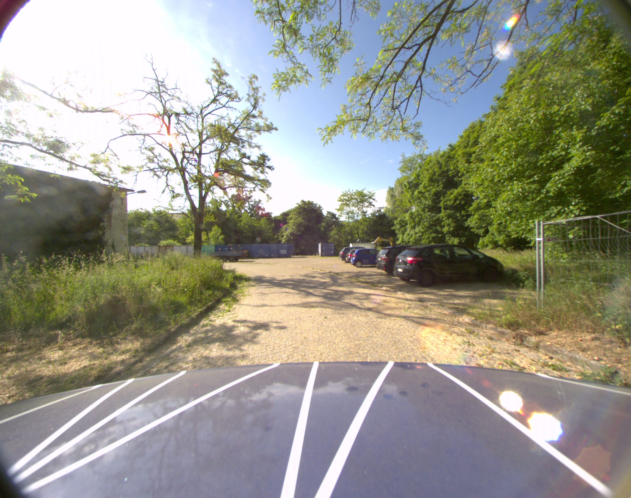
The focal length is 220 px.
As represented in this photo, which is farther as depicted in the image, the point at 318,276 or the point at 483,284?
the point at 318,276

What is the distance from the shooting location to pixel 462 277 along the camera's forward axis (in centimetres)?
863

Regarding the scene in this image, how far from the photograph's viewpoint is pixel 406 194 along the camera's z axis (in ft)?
133

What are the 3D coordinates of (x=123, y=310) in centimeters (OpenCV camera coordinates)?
(-401, 122, 461)

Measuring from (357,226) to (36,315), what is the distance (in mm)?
51961

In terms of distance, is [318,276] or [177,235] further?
[177,235]

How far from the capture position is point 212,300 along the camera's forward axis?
23.3ft

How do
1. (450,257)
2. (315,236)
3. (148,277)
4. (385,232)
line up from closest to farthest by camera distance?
(148,277), (450,257), (385,232), (315,236)

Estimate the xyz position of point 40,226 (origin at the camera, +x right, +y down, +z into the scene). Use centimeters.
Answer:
(-1244, -112, 997)

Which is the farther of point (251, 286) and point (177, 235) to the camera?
point (177, 235)

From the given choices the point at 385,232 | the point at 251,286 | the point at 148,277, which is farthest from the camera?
the point at 385,232

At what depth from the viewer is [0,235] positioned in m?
8.78

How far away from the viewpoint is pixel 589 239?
415 inches

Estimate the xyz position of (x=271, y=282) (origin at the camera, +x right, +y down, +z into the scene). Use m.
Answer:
(-2.40, 1.65, 11.64)

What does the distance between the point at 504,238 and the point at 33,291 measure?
83.2 ft

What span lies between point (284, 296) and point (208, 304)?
255 cm

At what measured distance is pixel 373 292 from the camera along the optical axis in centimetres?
833

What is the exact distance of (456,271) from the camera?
8.55 meters

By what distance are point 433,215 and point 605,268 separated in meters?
23.6

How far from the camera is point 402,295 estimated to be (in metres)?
7.65

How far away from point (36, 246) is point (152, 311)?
10.1 meters

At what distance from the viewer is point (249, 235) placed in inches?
2376

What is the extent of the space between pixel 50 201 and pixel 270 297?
11.7 metres
